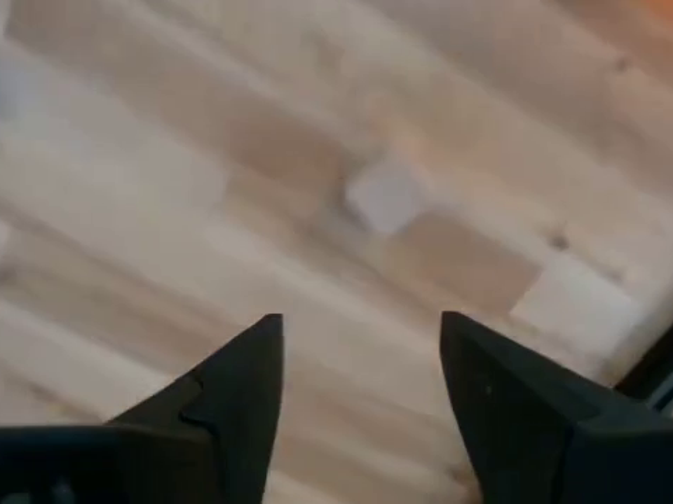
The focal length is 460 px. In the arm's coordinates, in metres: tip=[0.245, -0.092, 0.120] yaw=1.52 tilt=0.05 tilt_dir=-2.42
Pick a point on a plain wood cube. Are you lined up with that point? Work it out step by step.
Plain wood cube: pixel (384, 193)
Spot straight below the gripper: (354, 208)
Offset right in the image ≈ 0.016 m
Offset up in the image ≈ 0.008 m
Image right, in the arm's axes = (cos(yaw), sin(yaw)) = (cos(1.52), sin(1.52)) = (0.051, 0.999)
Image up, in the arm's axes = (-sin(yaw), cos(yaw)) = (-0.999, 0.051)
Move = offset right · image right + offset up · image up = 0.016 · (0.051, 0.999) + 0.008 · (-0.999, 0.051) = (-0.007, 0.016) m
Target = tip + move = (0.245, -0.092) + (-0.007, 0.016) = (0.238, -0.076) m
Distance to move = √((-0.007)² + 0.016²) = 0.017 m
Lined up (within 0.02 m)? 0.017 < 0.02, so yes
